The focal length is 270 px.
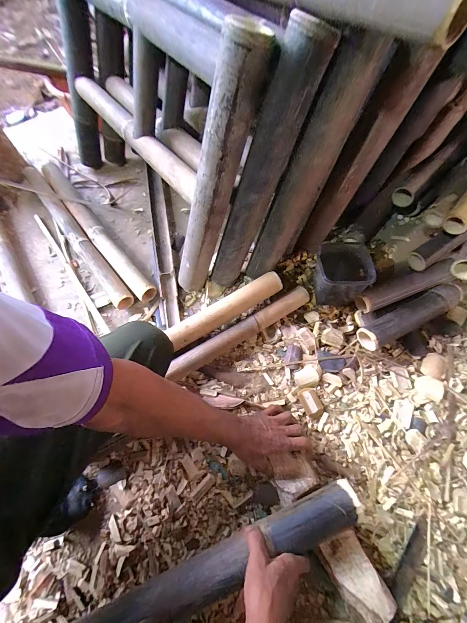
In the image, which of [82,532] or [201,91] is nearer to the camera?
[82,532]

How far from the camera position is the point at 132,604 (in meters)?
0.415

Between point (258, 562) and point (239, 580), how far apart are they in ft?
0.203

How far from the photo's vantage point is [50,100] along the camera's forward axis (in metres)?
1.319

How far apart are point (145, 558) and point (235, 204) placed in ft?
2.295

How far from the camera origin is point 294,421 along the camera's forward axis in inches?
21.32

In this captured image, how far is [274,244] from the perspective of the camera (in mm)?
621

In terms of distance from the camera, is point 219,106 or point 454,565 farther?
point 454,565

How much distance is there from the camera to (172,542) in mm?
509

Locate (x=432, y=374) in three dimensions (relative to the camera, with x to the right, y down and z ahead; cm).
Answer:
(43.9, 13.9, 59.6)

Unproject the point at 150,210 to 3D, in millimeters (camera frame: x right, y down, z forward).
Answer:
(-255, -313, 834)

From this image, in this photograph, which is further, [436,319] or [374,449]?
[436,319]

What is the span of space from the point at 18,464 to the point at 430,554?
68.6 cm

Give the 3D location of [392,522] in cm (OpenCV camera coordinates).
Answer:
(29.6, 39.2, 50.3)

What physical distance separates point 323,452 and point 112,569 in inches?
17.65

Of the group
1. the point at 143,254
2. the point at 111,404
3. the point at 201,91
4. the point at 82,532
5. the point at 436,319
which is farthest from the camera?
the point at 143,254

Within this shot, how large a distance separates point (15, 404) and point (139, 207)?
0.758 m

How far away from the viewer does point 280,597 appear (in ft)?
1.157

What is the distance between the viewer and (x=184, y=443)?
0.572 meters

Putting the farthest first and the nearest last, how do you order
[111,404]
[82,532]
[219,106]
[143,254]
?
[143,254] → [82,532] → [219,106] → [111,404]

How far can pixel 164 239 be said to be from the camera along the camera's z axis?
0.784 meters

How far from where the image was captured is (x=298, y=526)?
43.3 cm

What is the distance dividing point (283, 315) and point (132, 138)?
55.6 centimetres
